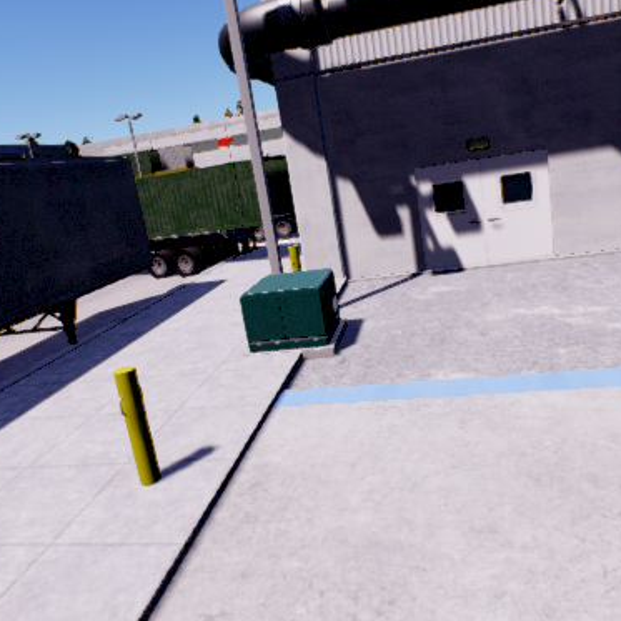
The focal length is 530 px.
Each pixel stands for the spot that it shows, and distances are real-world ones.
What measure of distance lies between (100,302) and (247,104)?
32.9 ft

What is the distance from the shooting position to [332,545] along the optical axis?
4.30 meters

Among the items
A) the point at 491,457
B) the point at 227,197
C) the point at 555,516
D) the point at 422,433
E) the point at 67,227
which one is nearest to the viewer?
the point at 555,516

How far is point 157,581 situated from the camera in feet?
13.5

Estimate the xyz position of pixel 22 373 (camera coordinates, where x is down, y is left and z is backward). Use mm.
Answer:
(1091, 5136, -9736)

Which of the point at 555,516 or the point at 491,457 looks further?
the point at 491,457

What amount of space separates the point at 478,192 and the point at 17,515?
429 inches

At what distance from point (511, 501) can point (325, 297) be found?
477cm

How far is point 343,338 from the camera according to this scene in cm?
924

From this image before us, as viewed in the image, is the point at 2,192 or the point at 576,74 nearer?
the point at 2,192

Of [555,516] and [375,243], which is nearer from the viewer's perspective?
[555,516]

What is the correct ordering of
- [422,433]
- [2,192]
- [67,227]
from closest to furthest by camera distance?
1. [422,433]
2. [2,192]
3. [67,227]

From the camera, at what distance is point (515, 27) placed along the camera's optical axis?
36.6 ft

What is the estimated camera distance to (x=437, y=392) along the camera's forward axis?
657 cm

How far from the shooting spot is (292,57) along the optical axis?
39.6 feet

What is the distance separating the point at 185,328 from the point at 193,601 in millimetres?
7451

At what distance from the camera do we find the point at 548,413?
5.65 m

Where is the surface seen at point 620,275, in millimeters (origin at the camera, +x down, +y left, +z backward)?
(-711, -6031, -10198)

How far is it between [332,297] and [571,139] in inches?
275

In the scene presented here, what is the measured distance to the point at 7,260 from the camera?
935cm

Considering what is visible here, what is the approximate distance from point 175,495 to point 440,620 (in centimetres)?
270

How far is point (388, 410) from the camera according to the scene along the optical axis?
20.7 ft

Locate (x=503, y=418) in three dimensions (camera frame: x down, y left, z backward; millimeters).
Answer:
(1128, -2061, -5701)
